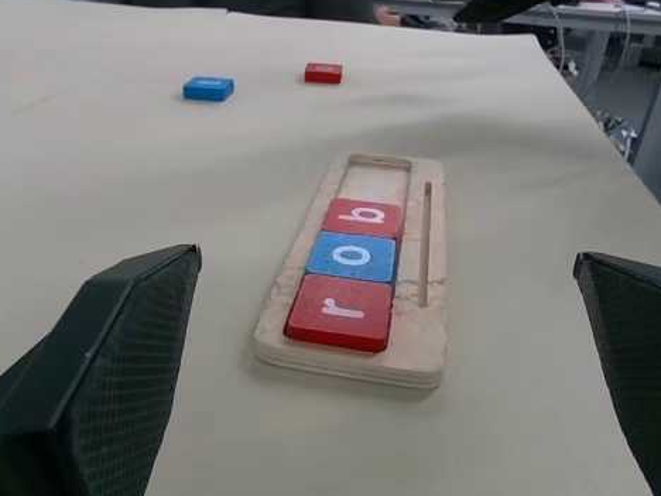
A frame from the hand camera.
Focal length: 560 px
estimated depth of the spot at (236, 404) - 15.4 cm
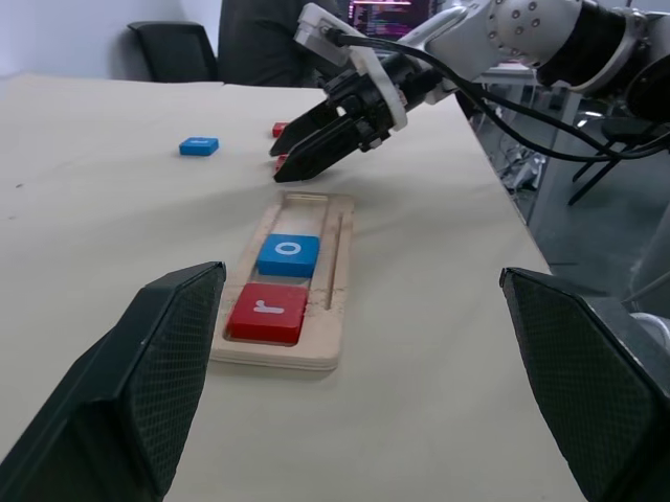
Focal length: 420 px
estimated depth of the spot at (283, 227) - 26.2 cm
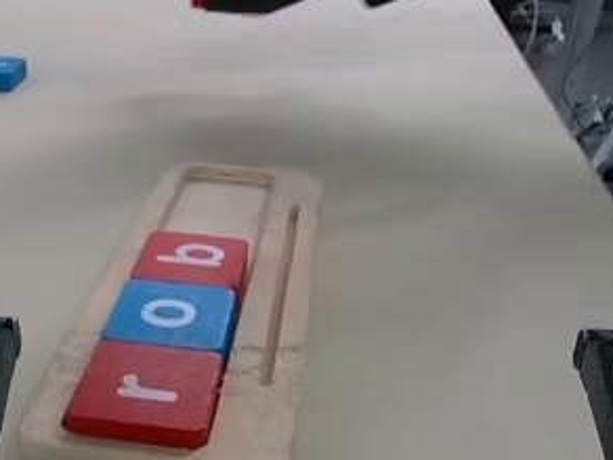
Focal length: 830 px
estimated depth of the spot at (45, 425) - 17.0 cm
